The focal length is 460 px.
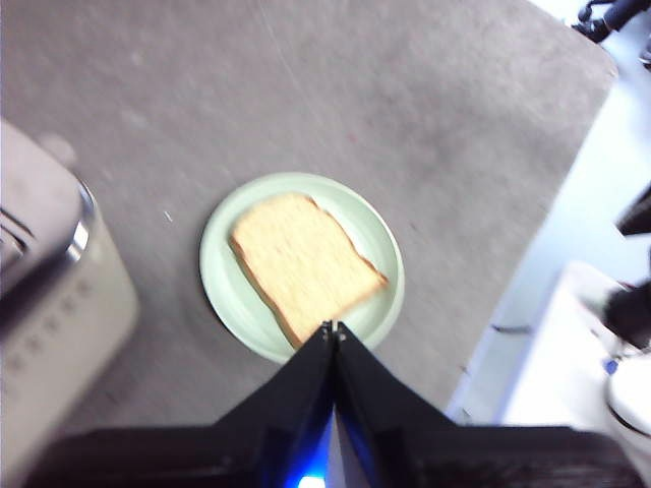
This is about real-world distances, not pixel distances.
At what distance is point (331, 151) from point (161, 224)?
0.211 metres

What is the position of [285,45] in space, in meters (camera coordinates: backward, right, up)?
(-0.607, -0.063, 0.262)

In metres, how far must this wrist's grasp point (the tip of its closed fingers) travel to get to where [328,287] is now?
0.327

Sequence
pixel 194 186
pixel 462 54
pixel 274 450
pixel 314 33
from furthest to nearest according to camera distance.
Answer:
pixel 462 54, pixel 314 33, pixel 194 186, pixel 274 450

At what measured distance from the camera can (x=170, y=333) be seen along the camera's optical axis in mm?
422

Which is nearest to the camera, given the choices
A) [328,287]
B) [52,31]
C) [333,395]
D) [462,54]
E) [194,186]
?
[333,395]

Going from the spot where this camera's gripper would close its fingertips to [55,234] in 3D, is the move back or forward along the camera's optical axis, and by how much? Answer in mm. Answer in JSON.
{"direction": "forward", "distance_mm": 123}

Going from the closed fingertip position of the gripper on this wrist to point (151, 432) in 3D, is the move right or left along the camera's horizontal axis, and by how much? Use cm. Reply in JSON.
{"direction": "left", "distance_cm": 2.2}

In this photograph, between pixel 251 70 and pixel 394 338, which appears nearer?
pixel 394 338

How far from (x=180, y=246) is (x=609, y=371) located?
468 mm

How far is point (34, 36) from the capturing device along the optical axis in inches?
20.76

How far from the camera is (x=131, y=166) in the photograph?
486mm

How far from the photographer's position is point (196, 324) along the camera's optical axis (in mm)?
430

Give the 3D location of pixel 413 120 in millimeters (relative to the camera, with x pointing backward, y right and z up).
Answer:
(-600, 104, 162)

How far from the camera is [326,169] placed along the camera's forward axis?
53.9 centimetres

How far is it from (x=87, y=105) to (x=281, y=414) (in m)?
0.528

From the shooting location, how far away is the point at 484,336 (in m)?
0.490

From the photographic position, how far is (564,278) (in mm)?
543

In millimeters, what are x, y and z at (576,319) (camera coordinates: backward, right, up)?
(-517, 271, -84)

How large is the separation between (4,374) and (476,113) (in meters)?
0.587

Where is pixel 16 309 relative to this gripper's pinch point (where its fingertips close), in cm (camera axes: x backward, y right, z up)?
(-10.6, -16.3, -0.7)

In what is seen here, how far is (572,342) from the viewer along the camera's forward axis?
1.651 ft

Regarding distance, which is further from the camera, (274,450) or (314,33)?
(314,33)

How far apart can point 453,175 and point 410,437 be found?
550mm

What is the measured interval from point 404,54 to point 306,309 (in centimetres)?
40.7

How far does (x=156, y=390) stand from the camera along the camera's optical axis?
15.73 inches
